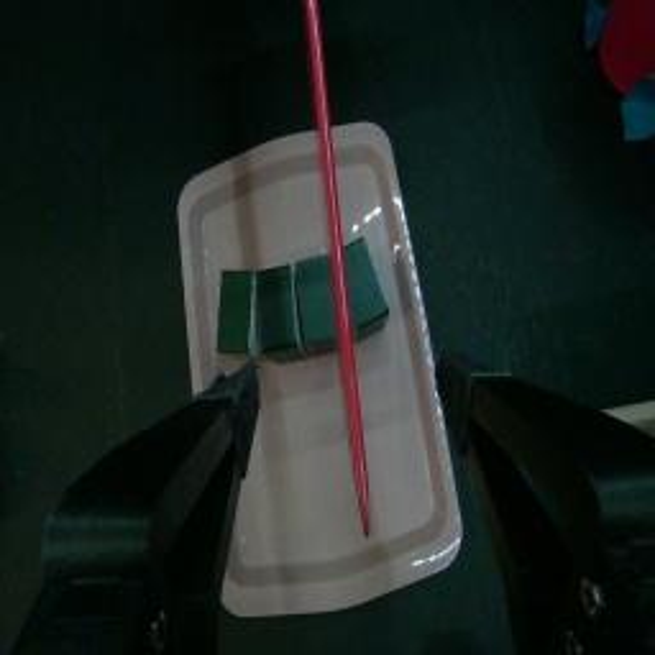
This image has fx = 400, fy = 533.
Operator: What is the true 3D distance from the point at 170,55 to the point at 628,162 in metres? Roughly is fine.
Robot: 0.34 m
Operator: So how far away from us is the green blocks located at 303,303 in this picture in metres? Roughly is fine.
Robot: 0.23 m
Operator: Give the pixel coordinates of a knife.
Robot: Not in frame
